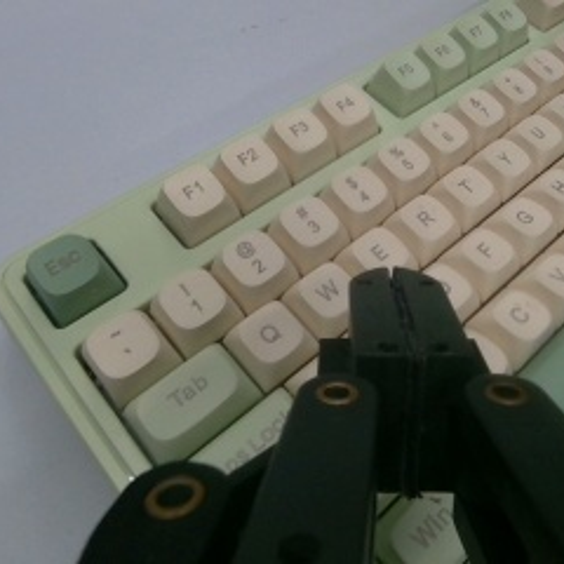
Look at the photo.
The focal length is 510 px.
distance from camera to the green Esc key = 12.4 centimeters
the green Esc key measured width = 1.8 centimeters
